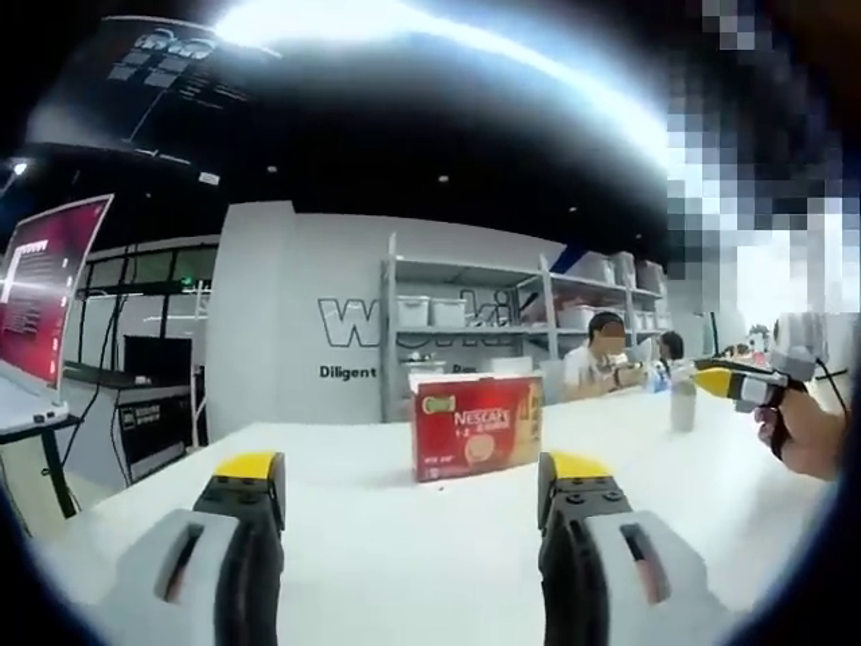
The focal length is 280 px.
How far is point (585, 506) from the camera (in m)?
0.06
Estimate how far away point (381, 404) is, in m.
2.55
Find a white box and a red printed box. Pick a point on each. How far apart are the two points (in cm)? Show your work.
White box: at (447, 310), depth ≈ 228.9 cm
Red printed box: at (474, 427), depth ≈ 44.5 cm
Difference across the image ≈ 32.1 cm
Depth difference = 228.9 − 44.5 = 184.4 cm
Distance = √(difference across the image² + depth difference²) = √(32.1² + 184.4²) = 187.2 cm
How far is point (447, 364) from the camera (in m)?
2.76
